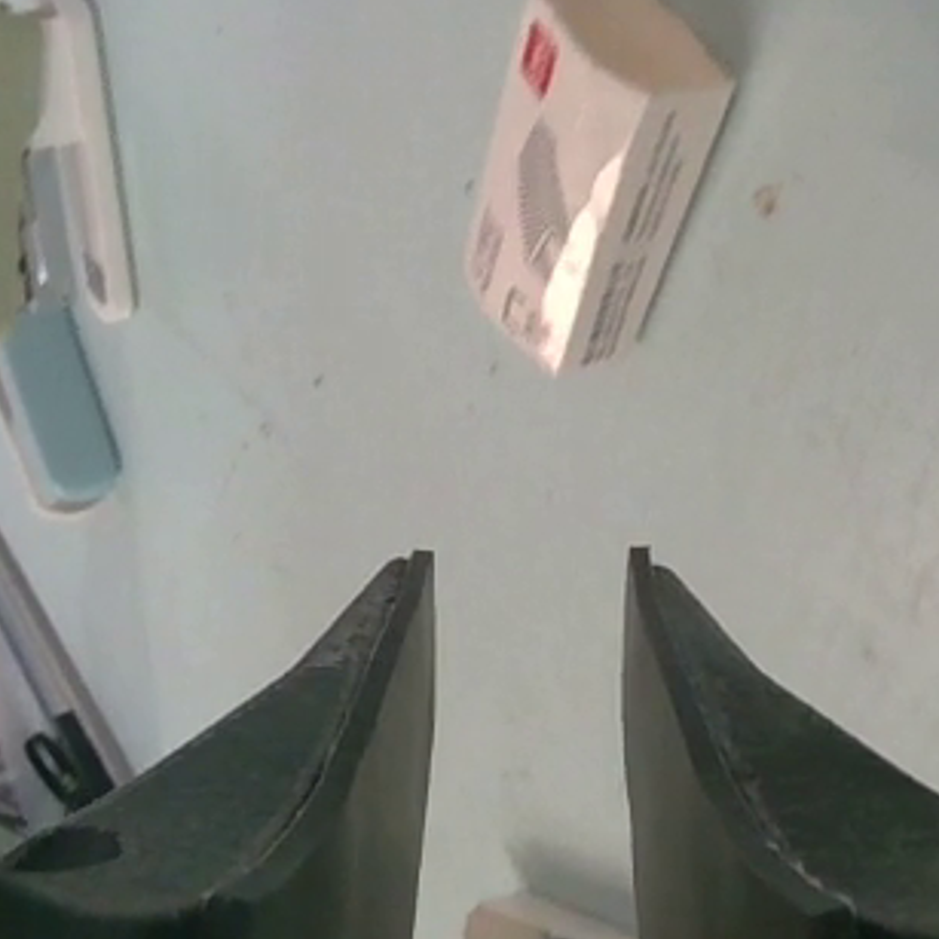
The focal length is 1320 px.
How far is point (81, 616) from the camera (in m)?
0.634
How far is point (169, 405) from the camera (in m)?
0.431
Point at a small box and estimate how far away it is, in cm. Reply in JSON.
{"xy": [613, 84], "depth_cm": 17.6}
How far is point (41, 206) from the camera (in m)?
0.402
